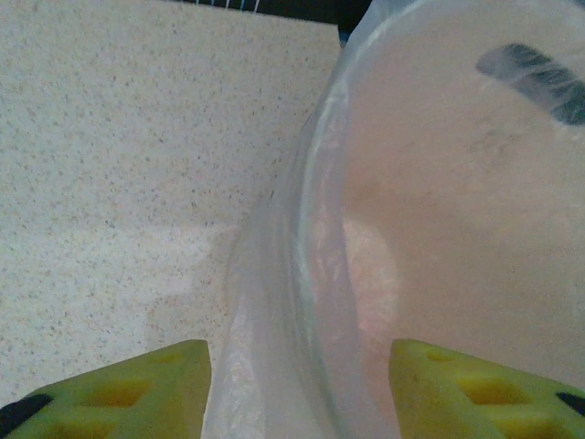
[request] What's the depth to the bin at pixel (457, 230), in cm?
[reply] It's roughly 36.5 cm from the lens.
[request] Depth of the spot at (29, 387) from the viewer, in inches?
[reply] Maybe 12.4 in.
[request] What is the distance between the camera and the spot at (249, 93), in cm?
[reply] Roughly 44.2 cm.
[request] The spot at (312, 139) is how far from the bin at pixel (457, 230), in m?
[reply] My estimate is 0.301 m.
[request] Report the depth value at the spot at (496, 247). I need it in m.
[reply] Somewhere near 0.331 m.
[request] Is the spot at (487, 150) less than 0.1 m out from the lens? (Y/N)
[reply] N.
